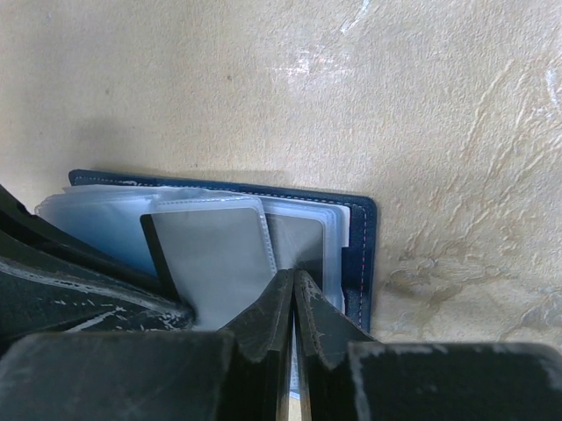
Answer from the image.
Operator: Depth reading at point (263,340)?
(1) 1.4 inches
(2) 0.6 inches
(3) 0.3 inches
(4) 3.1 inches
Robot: 4
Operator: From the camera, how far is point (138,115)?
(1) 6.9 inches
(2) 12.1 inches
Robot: 1
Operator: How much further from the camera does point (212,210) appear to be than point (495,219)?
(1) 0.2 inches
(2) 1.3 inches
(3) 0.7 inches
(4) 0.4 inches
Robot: 2
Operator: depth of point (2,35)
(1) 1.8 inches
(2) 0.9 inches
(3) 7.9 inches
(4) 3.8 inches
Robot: 3
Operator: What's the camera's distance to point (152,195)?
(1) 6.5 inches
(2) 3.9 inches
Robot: 1
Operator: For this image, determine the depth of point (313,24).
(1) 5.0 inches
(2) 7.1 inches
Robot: 1
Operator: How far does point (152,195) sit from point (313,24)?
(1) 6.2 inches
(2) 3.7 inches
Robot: 2
